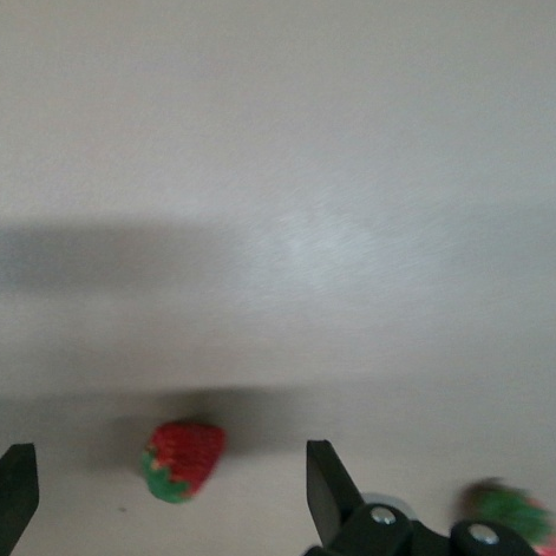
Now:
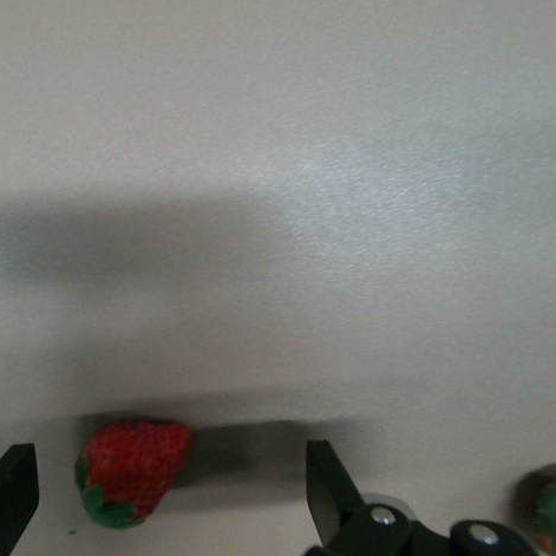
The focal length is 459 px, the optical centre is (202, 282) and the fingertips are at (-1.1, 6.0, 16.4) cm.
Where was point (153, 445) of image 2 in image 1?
[202, 441]
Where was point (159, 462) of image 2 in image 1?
[208, 453]
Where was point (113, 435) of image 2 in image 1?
[174, 431]
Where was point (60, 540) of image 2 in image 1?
[114, 515]
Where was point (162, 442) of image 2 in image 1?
[208, 439]
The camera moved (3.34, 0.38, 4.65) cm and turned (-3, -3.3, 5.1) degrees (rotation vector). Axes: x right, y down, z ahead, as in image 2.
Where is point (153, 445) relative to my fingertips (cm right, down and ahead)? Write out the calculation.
Same point in image 1: (202, 441)
Lens distortion: small
With the camera's turn undone = (202, 441) rotated by (3, 3.3, -5.1) degrees = (241, 413)
Parallax in x = 241 - 153 = 88 px
Pixels from centre = 241 - 202 = 39 px
Depth = (focal length × move right - pixels from centre × move ahead) / parallax = (459 × 3.34 - 39 × 4.65) / 88 = (1533.06 - 181.35) / 88 = 1351.71 / 88 = 15.4 cm
Right of the camera = (x - centre x) × depth / focal length = (153 - 202) × 15.4 / 459 = -1.6 cm
Down from the camera = (y - centre y) × depth / focal length = (445 - 282) × 15.4 / 459 = 5.5 cm
From the fingertips = (right, down, depth) - fingertips = (-1.6, 5.5, 15.4) - (-1.1, 6.0, 16.4) = (-0.5, -0.5, -1.0) cm
Would the fingertips close on that exact spot? yes
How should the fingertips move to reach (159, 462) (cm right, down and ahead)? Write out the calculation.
Same point in image 1: (208, 453)
Lens distortion: small
With the camera's turn undone = (208, 453) rotated by (3, 3.3, -5.1) degrees = (248, 424)
Parallax in x = 248 - 159 = 89 px
Pixels from centre = 248 - 202 = 46 px
Depth = (focal length × move right - pixels from centre × move ahead) / parallax = (459 × 3.34 - 46 × 4.65) / 89 = (1533.06 - 213.9) / 89 = 1319.16 / 89 = 14.8 cm
Right of the camera = (x - centre x) × depth / focal length = (159 - 202) × 14.8 / 459 = -1.4 cm
Down from the camera = (y - centre y) × depth / focal length = (462 - 282) × 14.8 / 459 = 5.8 cm
From the fingertips = (right, down, depth) - fingertips = (-1.4, 5.8, 14.8) - (-1.1, 6.0, 16.4) = (-0.3, -0.2, -1.6) cm
Would the fingertips close on that exact spot? yes
